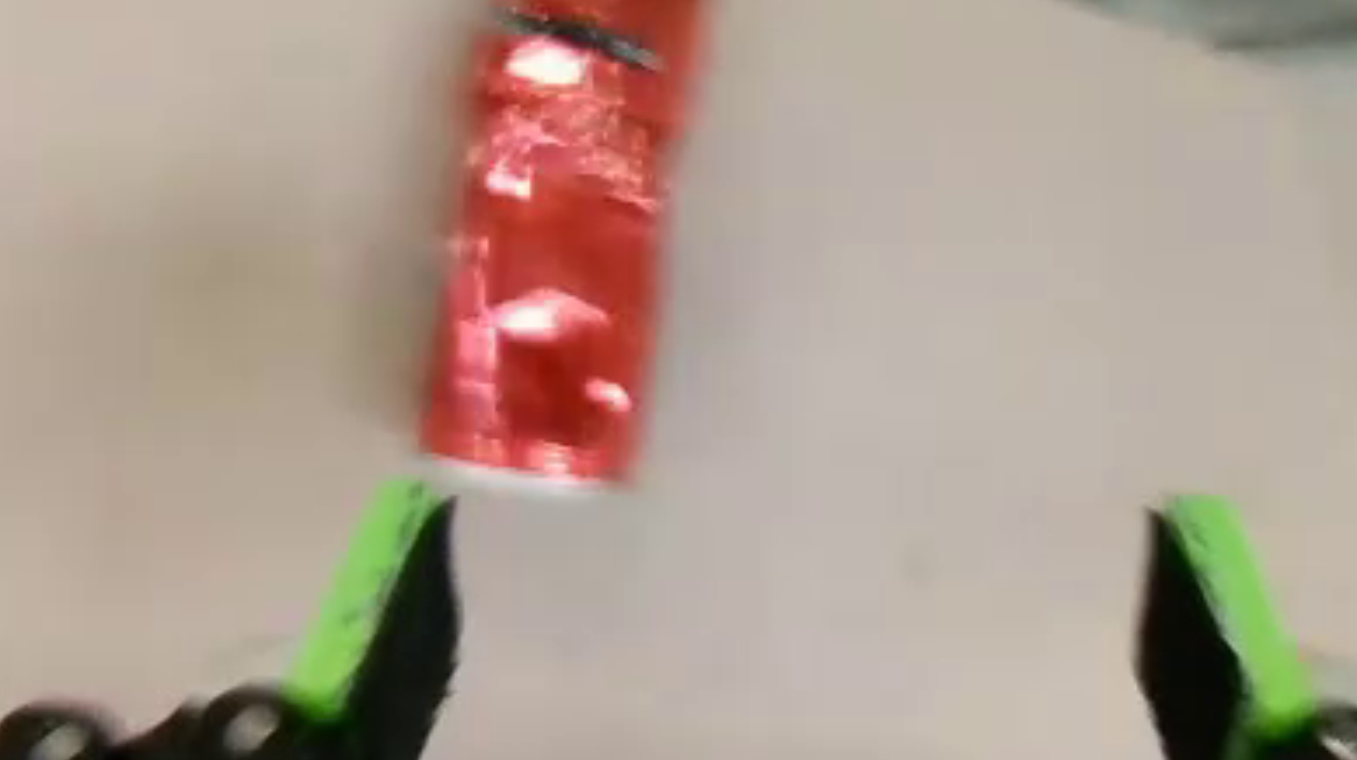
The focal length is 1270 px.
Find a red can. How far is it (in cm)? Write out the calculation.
Pixel: (584, 57)
Opposite edges: (463, 182), (663, 213)
Span in pixels = sqrt((663 - 463)^2 + (213 - 182)^2) = 202 px
Actual span: about 4.6 cm
Distance = focal length * actual span / span in pixels = 1270 * 4.6 / 202 = 28.9 cm
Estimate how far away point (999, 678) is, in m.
0.365
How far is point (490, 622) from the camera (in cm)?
31.7
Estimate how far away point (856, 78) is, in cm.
35.4
